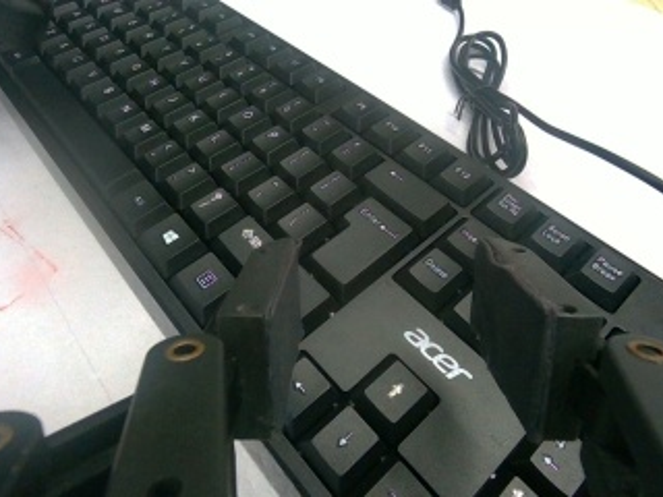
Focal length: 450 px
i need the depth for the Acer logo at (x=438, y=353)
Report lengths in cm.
13.3 cm.

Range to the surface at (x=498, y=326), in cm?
8.7 cm.

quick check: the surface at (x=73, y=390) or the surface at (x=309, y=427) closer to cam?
The surface at (x=309, y=427).

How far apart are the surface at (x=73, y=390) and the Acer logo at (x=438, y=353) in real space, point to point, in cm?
11.7 cm.

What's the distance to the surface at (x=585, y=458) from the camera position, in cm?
7.0 cm.

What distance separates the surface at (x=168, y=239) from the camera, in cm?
16.0 cm.

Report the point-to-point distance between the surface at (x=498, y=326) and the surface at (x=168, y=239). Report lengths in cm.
11.7 cm.

